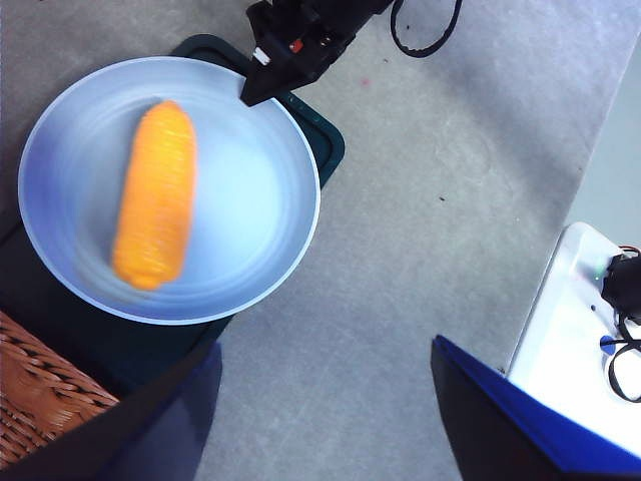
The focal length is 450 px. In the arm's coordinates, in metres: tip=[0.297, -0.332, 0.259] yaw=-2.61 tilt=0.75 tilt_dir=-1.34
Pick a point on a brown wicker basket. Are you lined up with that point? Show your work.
Brown wicker basket: at (47, 396)
Going straight down, the gripper lands at: (246, 388)
Gap right in the image ~ -0.117 m
Gap up in the image ~ -0.008 m
Image right, in the arm's axes = (cos(yaw), sin(yaw)) = (cos(-2.61), sin(-2.61)) = (-0.862, -0.507)
Image up, in the arm's axes = (-sin(yaw), cos(yaw)) = (0.507, -0.862)
Move = gap right * image right + gap up * image up = -0.117 * (-0.862, -0.507) + (-0.008) * (0.507, -0.862) = (0.097, 0.066) m
New position = tip + move = (0.297, -0.332) + (0.097, 0.066) = (0.394, -0.266) m
Distance to move = sqrt(0.097**2 + 0.066**2) = 0.117 m
Lined up (within 0.02 m)? 0.117 >= 0.02, so no
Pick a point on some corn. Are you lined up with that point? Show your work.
Corn: at (154, 222)
Going straight down, the gripper lands at: (246, 388)
Gap right in the image ~ -0.071 m
Gap up in the image ~ 0.101 m
Image right, in the arm's axes = (cos(yaw), sin(yaw)) = (cos(-2.61), sin(-2.61)) = (-0.862, -0.507)
Image up, in the arm's axes = (-sin(yaw), cos(yaw)) = (0.507, -0.862)
Move = gap right * image right + gap up * image up = -0.071 * (-0.862, -0.507) + 0.101 * (0.507, -0.862) = (0.112, -0.051) m
New position = tip + move = (0.297, -0.332) + (0.112, -0.051) = (0.409, -0.383) m
Distance to move = sqrt(0.112**2 + (-0.051)**2) = 0.123 m
Lined up (within 0.02 m)? 0.123 >= 0.02, so no
